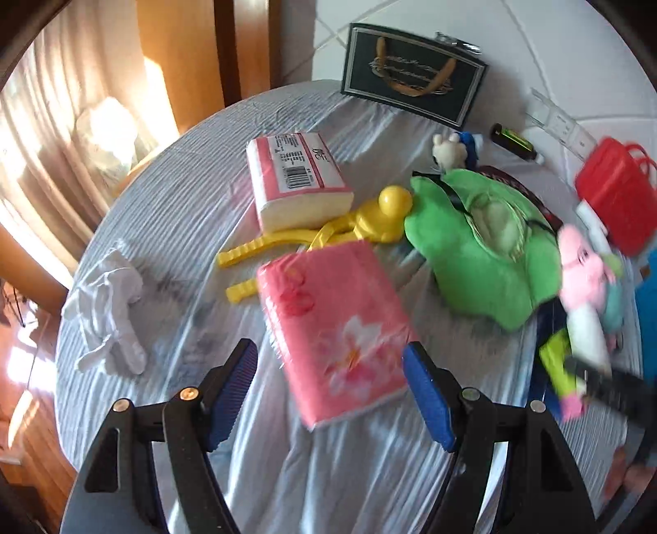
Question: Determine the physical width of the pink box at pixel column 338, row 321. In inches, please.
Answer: 3.3 in

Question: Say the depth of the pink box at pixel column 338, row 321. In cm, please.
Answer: 15.2 cm

